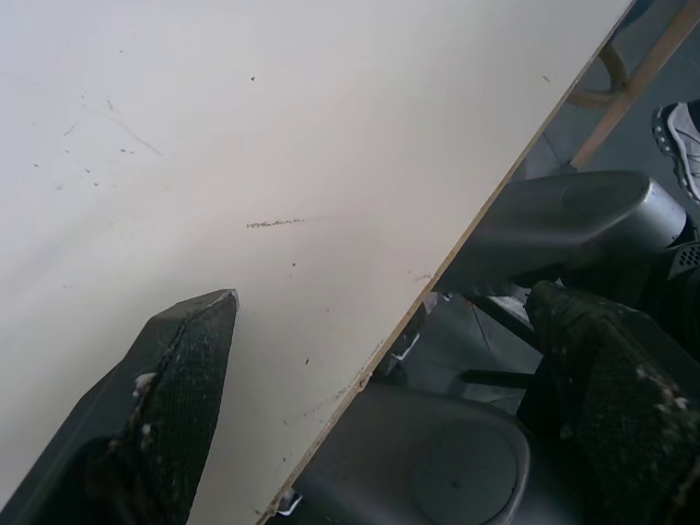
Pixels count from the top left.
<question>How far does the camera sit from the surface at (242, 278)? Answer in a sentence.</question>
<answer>Looking through the camera, the surface at (242, 278) is about 0.10 m away.</answer>
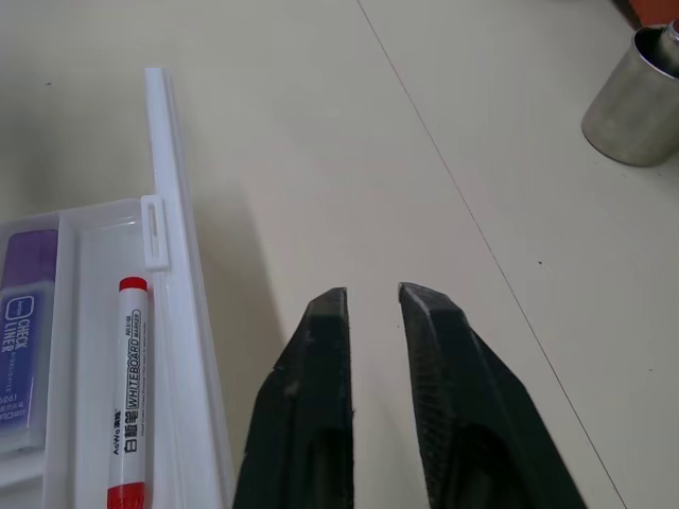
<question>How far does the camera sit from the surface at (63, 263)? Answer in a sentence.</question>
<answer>Looking through the camera, the surface at (63, 263) is about 0.22 m away.</answer>
